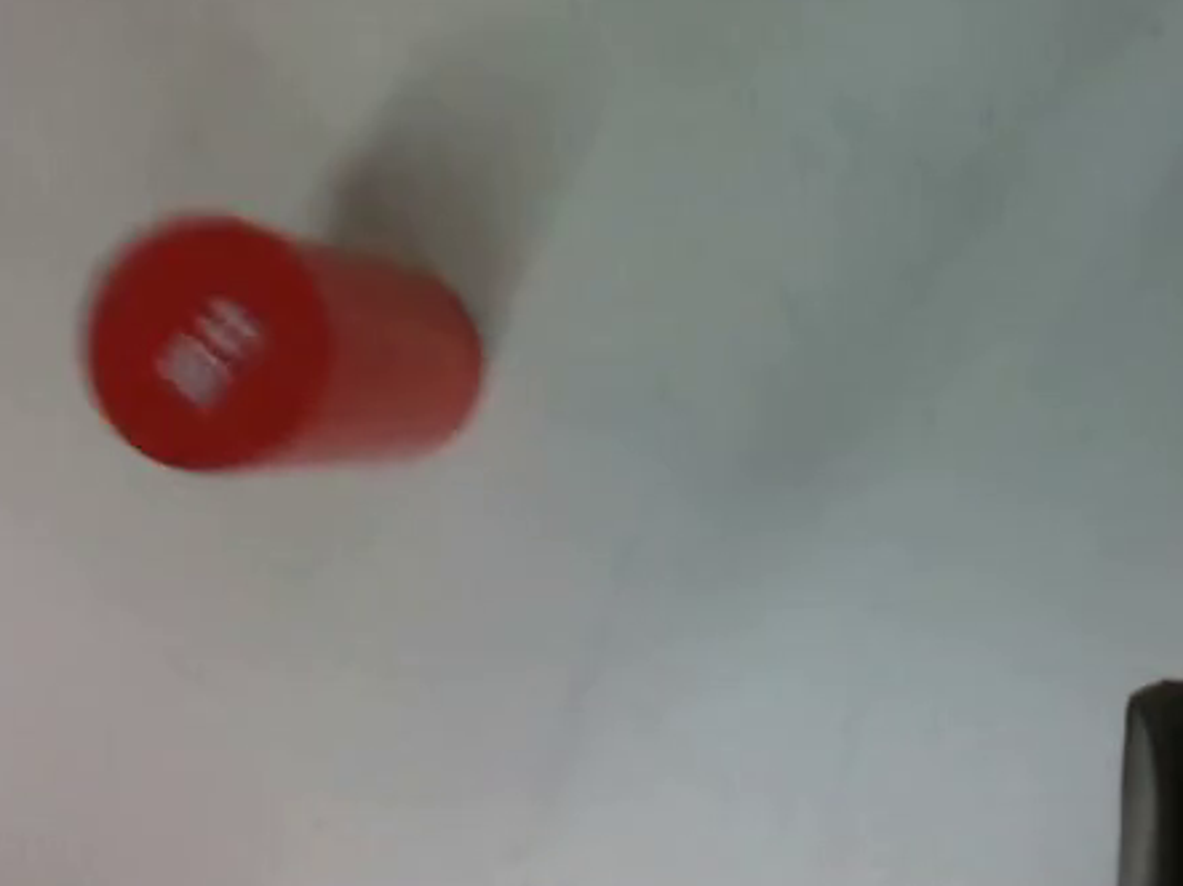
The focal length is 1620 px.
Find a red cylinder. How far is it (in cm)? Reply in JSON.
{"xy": [252, 348], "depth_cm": 19.0}
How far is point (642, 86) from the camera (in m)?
0.252
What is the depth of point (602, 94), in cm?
25.2
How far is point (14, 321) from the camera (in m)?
0.256
